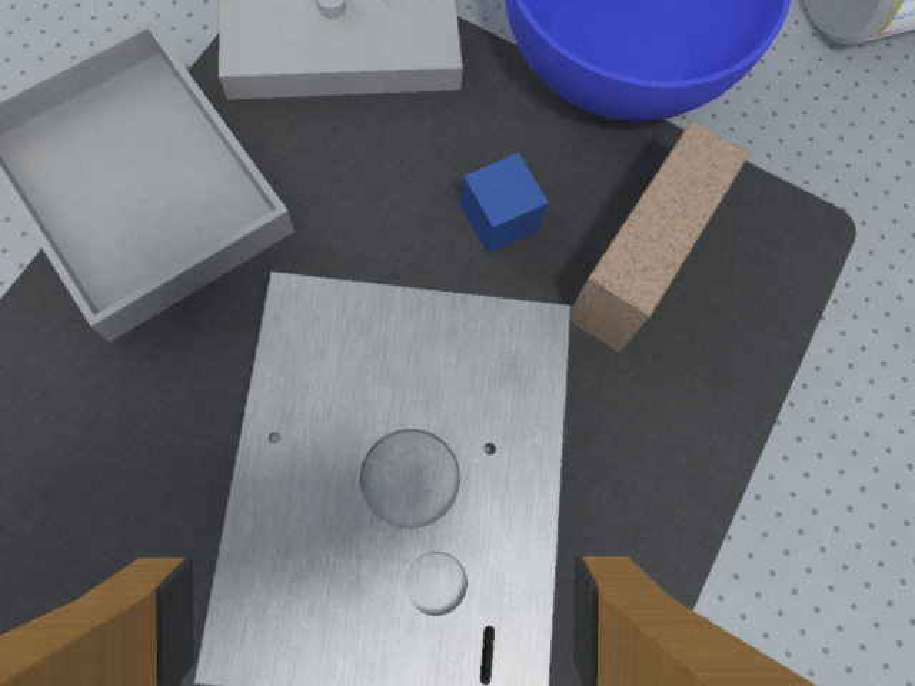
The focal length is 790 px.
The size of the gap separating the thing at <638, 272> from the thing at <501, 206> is 3.5 cm.
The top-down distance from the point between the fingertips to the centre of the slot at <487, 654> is 3.8 cm.
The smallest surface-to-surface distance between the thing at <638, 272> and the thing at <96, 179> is 13.7 cm.
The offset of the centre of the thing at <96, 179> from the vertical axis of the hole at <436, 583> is 23.5 cm.
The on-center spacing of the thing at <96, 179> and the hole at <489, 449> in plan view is 21.3 cm.
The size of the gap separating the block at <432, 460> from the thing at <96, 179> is 2.5 cm.
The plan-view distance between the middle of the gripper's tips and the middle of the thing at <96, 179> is 23.3 cm.
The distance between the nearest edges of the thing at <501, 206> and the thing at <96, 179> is 8.2 cm.
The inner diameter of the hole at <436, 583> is 2.4 cm.
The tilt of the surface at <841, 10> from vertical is 0 degrees.
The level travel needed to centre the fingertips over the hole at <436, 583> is 1.6 cm.
